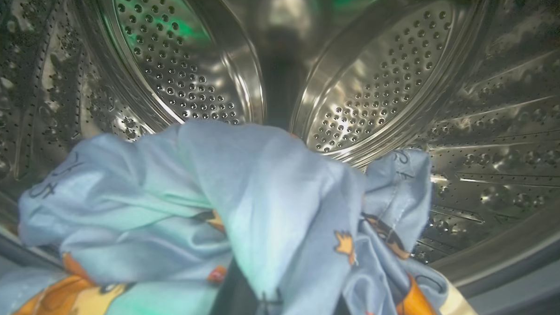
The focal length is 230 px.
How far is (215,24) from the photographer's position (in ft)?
1.000

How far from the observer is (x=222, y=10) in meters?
0.293

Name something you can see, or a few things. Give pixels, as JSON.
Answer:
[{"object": "clothes", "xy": [221, 212]}, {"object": "steel drum", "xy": [369, 81]}]

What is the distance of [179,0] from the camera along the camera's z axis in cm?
29.0

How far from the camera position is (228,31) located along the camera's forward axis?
1.007 ft

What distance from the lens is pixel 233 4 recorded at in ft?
0.938

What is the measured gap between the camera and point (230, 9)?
291 millimetres

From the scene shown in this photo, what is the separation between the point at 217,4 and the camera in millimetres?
290
